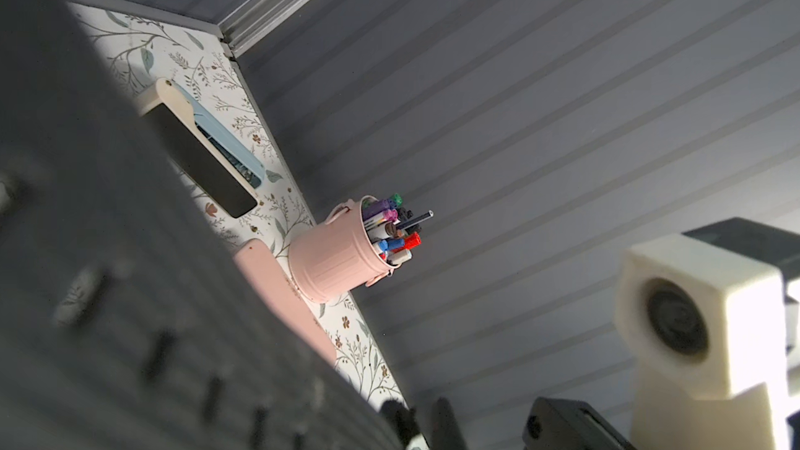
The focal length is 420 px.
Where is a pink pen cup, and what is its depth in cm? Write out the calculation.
Position in the image: (337, 263)
Edges: (318, 225), (350, 288)
Size in the image = sqrt((350 - 318)**2 + (288 - 225)**2) = 71 px
Physical size ~ 8.3 cm
Depth = focal length * physical size / size in the image = 420 * 8.3 / 71 = 49.1 cm
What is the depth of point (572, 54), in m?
0.550
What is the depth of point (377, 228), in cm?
48.8
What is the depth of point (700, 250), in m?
0.118
